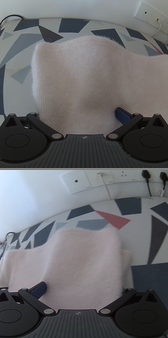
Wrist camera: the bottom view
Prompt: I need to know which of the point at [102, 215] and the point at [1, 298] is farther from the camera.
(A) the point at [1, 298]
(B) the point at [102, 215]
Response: (B)

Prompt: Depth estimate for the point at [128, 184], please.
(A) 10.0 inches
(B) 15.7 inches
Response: (A)

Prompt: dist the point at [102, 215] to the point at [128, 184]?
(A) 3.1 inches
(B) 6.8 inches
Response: (B)

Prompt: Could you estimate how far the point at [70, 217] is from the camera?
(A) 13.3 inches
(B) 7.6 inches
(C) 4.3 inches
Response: (A)

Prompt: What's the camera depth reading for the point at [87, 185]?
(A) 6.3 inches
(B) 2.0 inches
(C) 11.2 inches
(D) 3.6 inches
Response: (C)

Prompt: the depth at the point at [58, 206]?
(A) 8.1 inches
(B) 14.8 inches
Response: (B)

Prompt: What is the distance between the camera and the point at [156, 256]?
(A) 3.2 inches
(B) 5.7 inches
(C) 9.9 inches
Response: (B)

